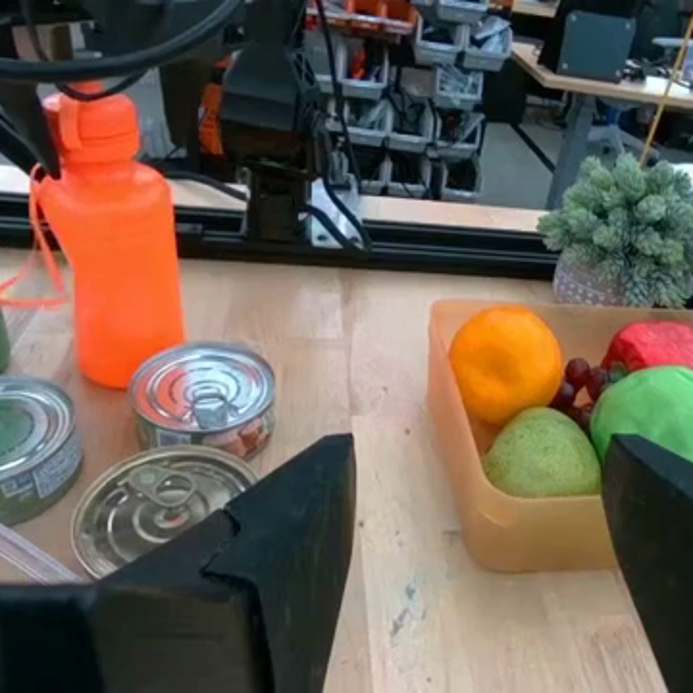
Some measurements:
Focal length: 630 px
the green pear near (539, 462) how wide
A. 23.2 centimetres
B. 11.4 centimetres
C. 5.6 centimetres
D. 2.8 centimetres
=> C. 5.6 centimetres
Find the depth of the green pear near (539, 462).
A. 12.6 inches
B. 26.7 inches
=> A. 12.6 inches
